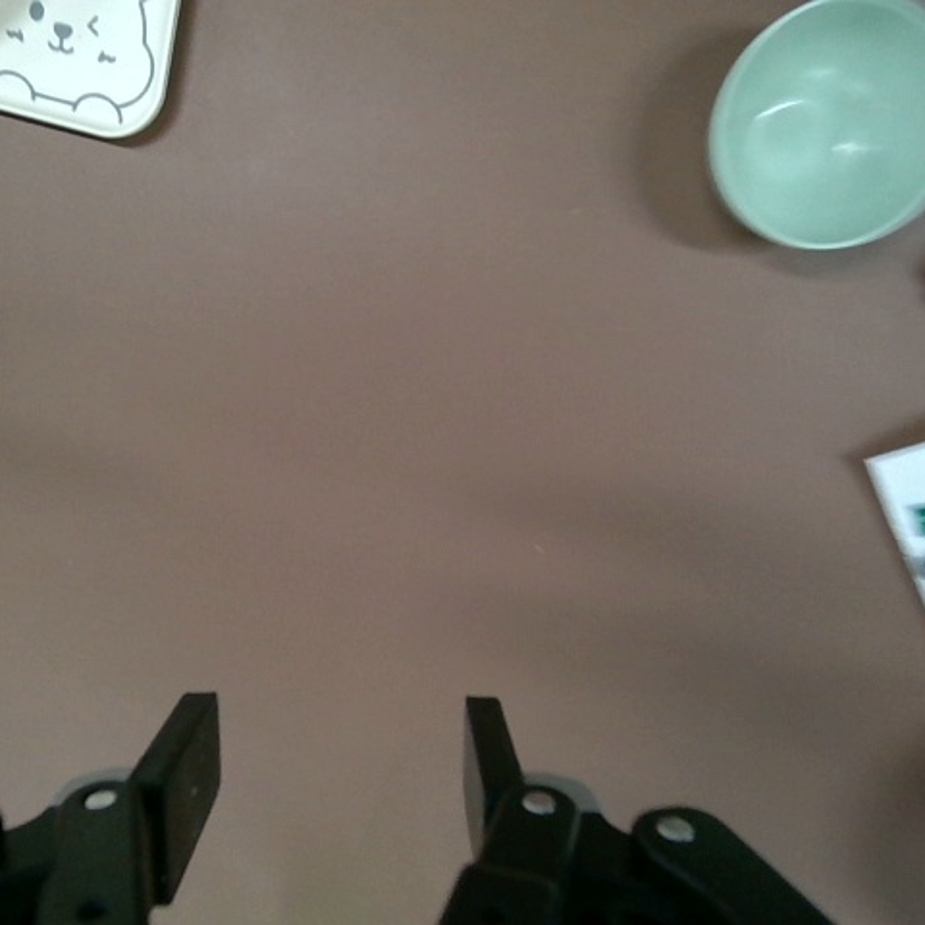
The move that takes the tool tip to the green bowl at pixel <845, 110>, in its own frame, is 26.2cm to the right, 22.5cm up and 26.8cm forward.
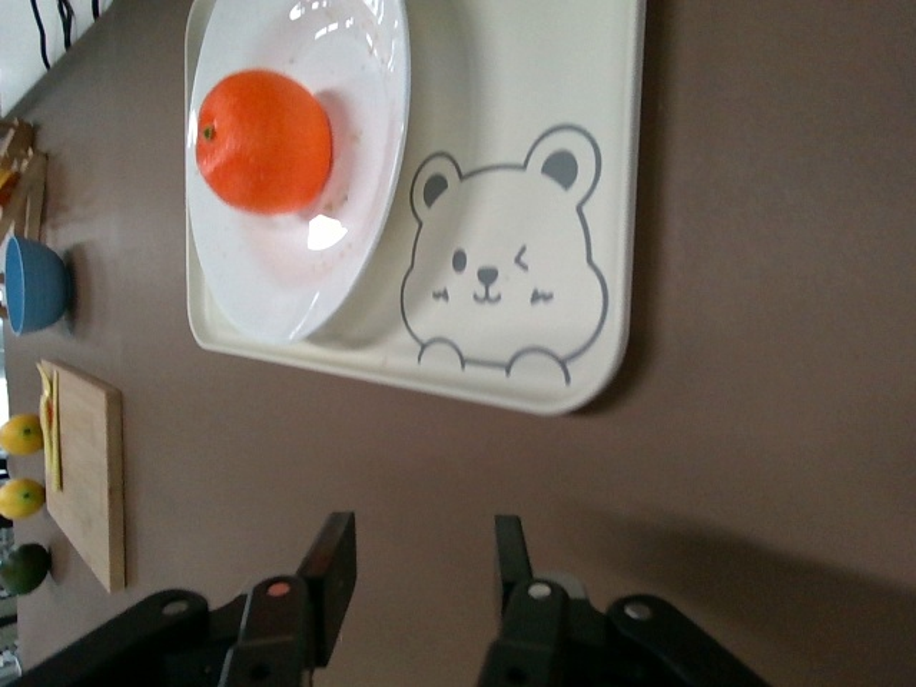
The move that takes the tool tip to the orange at pixel <262, 150>, in its own frame, is 8.9cm to the left, 14.4cm up and 13.4cm forward.
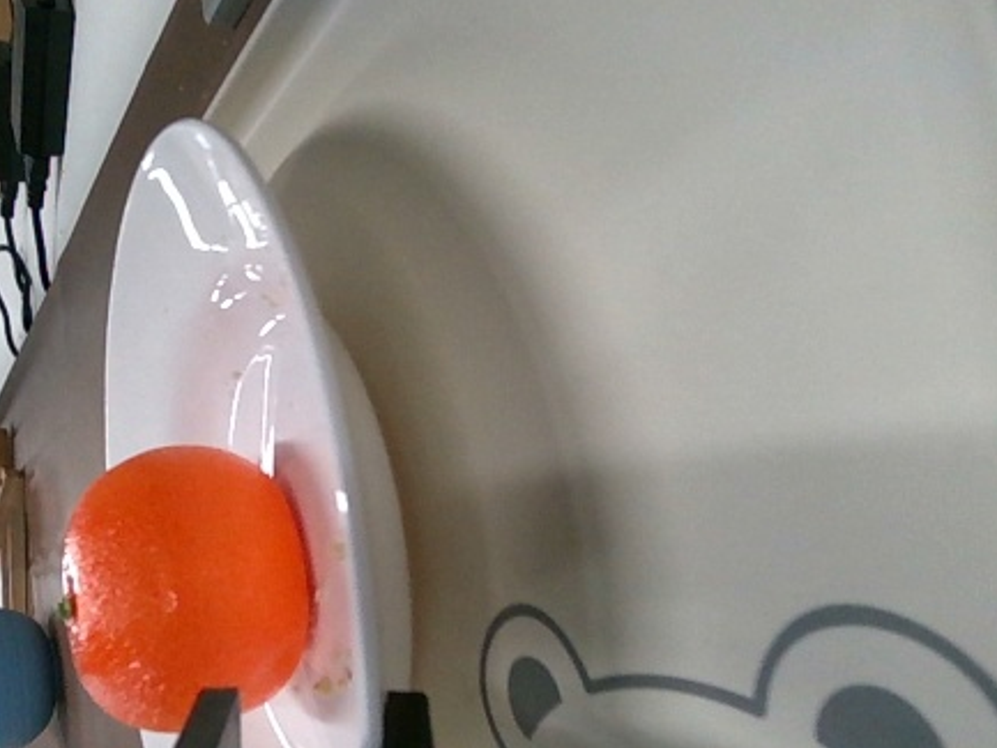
The move that takes the tool tip to the plate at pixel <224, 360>, in its own frame, is 3.3cm to the left, 6.6cm up and 11.7cm forward.
